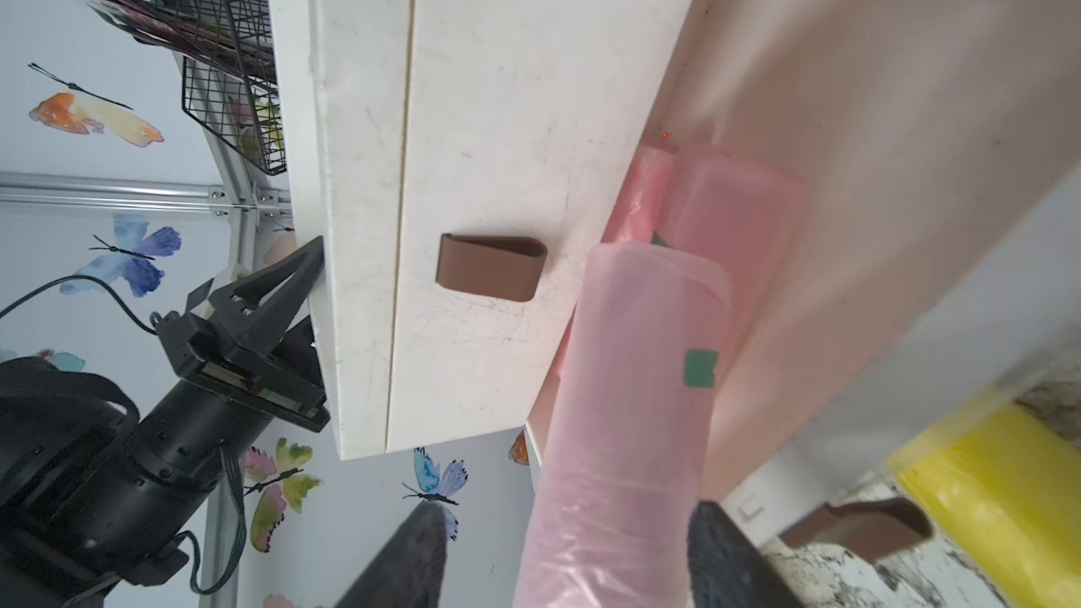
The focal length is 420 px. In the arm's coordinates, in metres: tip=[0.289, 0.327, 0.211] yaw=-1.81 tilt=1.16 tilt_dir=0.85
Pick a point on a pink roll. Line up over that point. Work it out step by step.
Pink roll: at (602, 578)
Going straight down, the gripper lands at: (737, 478)
Gap right in the image: about -0.001 m
Gap up in the image: about -0.015 m
Image right, in the arm's axes = (cos(yaw), sin(yaw)) = (cos(-1.81), sin(-1.81)) = (-0.237, -0.972)
Image up, in the arm's axes = (-sin(yaw), cos(yaw)) = (0.972, -0.237)
Move = gap right * image right + gap up * image up = -0.001 * (-0.237, -0.972) + (-0.015) * (0.972, -0.237) = (-0.014, 0.005) m
Goal = tip + move = (0.289, 0.327) + (-0.014, 0.005) = (0.275, 0.332) m
Length of the move = sqrt((-0.014)^2 + 0.005^2) = 0.015 m
Lined up before moving (within 0.02 m)? 0.015 < 0.02, so yes
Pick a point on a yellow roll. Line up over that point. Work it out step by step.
Yellow roll: at (1040, 514)
Going straight down, the gripper lands at: (737, 478)
Gap right in the image: about 0.029 m
Gap up in the image: about -0.021 m
Image right, in the arm's axes = (cos(yaw), sin(yaw)) = (cos(-1.81), sin(-1.81)) = (-0.237, -0.972)
Image up, in the arm's axes = (-sin(yaw), cos(yaw)) = (0.972, -0.237)
Move = gap right * image right + gap up * image up = 0.029 * (-0.237, -0.972) + (-0.021) * (0.972, -0.237) = (-0.027, -0.023) m
Goal = tip + move = (0.289, 0.327) + (-0.027, -0.023) = (0.262, 0.304) m
Length of the move = sqrt((-0.027)^2 + (-0.023)^2) = 0.035 m
Lined up before moving (within 0.02 m)? 0.035 >= 0.02, so no
